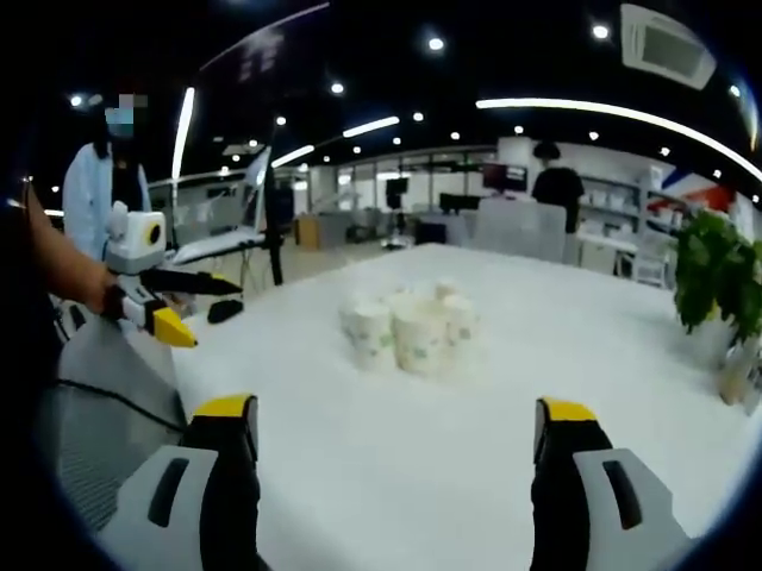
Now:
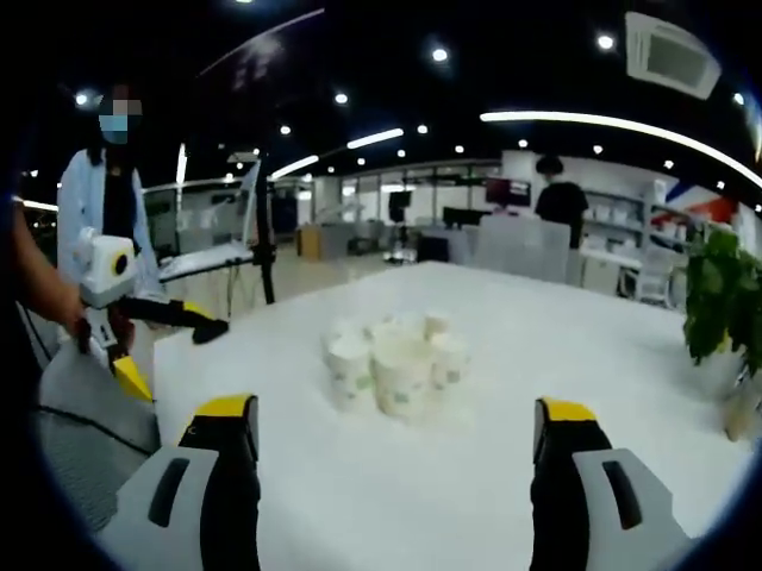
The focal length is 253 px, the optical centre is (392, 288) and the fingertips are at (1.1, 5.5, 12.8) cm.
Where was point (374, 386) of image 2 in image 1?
[394, 344]
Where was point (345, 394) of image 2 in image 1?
[368, 351]
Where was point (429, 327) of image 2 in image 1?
[440, 292]
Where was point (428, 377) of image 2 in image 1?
[443, 334]
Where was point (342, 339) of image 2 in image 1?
[363, 303]
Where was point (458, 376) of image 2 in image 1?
[469, 334]
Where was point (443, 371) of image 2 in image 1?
[456, 329]
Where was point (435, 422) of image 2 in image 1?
[450, 376]
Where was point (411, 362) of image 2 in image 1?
[429, 318]
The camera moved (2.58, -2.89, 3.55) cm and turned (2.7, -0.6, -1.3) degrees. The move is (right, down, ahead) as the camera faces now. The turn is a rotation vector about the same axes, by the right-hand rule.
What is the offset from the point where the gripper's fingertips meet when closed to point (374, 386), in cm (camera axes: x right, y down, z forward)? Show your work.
In image 1: (394, 344)
Lens distortion: too large to triangulate
Depth: about 29.2 cm
Right of the camera: about -2.2 cm
Down from the camera: about 11.9 cm
Offset = (right, down, depth) - fingertips = (-2.2, 11.9, 29.2) - (1.1, 5.5, 12.8) = (-3.3, 6.4, 16.4) cm
Between the fingers? no
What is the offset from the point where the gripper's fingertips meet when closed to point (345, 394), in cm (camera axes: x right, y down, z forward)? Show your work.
In image 1: (368, 351)
Lens distortion: too large to triangulate
Depth: about 28.0 cm
Right of the camera: about -5.6 cm
Down from the camera: about 12.6 cm
Offset = (right, down, depth) - fingertips = (-5.6, 12.6, 28.0) - (1.1, 5.5, 12.8) = (-6.7, 7.1, 15.2) cm
Between the fingers? no
